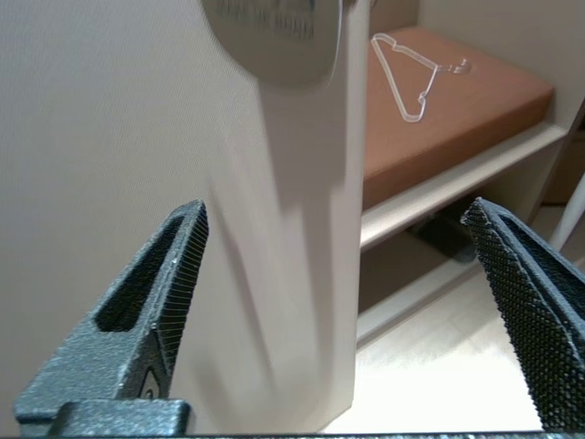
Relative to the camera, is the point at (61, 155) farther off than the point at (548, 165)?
no
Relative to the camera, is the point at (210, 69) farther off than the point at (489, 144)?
no
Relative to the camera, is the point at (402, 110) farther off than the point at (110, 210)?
yes
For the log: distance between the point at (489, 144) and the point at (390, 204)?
Around 10.5in, point to point.
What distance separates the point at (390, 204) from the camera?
It's 28.4in away.
